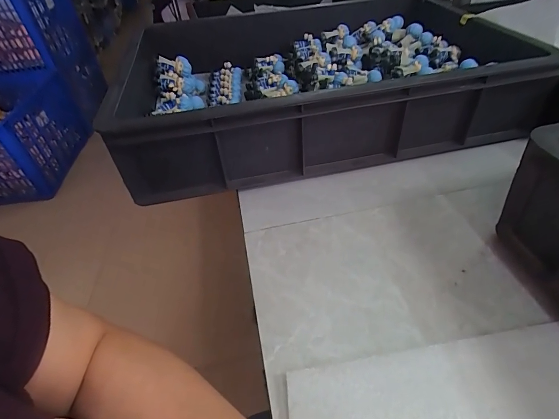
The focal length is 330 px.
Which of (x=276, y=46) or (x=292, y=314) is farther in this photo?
(x=276, y=46)

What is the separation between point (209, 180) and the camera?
1.393ft

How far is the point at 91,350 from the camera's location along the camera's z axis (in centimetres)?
26.1

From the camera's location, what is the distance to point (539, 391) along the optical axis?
250 millimetres

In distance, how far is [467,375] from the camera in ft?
0.848

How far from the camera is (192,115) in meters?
0.356

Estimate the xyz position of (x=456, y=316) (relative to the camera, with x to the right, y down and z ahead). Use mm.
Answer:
(161, 97, 298)

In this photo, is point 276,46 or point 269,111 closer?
point 269,111

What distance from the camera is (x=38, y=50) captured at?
73.48 inches

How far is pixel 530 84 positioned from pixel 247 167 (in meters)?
0.384

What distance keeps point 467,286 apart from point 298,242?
0.177 m

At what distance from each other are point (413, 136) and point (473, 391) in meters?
0.315

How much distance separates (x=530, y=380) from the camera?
0.837 ft

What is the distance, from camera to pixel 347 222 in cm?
39.7

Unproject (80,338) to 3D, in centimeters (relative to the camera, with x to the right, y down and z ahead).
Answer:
(-15.1, 9.8, 25.6)

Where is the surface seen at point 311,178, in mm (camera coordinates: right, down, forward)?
(43, -42, 449)

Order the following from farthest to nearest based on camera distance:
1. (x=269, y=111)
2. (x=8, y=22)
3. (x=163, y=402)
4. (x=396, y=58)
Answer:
1. (x=8, y=22)
2. (x=396, y=58)
3. (x=269, y=111)
4. (x=163, y=402)

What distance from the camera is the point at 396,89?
1.239ft

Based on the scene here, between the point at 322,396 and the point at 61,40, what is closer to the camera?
the point at 322,396

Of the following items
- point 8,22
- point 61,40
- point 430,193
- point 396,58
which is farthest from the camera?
point 61,40

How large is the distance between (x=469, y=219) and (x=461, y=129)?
0.473 ft

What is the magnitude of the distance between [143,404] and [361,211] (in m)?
0.294

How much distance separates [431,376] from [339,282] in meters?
0.111
